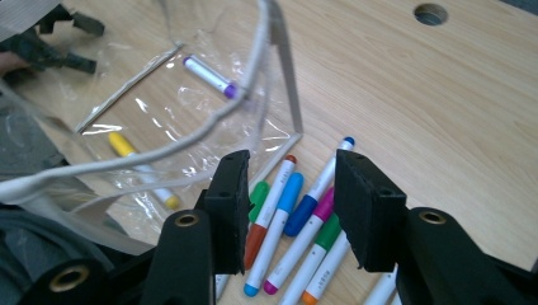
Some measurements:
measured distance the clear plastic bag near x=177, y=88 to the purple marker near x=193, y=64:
1.6 inches
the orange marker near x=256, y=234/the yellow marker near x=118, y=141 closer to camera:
The orange marker
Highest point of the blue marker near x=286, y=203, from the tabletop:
0.6 inches
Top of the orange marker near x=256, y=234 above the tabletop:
0.6 inches
